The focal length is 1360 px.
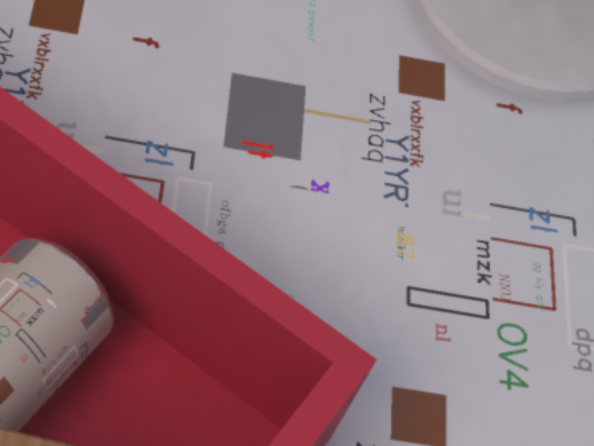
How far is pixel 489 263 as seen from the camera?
644 millimetres

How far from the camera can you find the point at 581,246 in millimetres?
661

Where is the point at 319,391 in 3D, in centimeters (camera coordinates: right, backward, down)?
(0.8, -50.6, 6.2)

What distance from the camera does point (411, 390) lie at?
600 millimetres

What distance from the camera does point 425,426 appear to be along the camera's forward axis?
592 mm

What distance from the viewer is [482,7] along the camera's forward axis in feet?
2.336

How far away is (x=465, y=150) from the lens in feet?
2.221

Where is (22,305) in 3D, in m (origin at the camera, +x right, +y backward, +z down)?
(-0.105, -0.519, 0.032)

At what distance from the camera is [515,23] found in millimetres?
711

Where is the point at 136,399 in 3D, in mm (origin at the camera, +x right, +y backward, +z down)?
(-67, -566, 73)

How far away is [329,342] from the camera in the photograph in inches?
20.36

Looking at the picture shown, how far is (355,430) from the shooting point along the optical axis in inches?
23.00
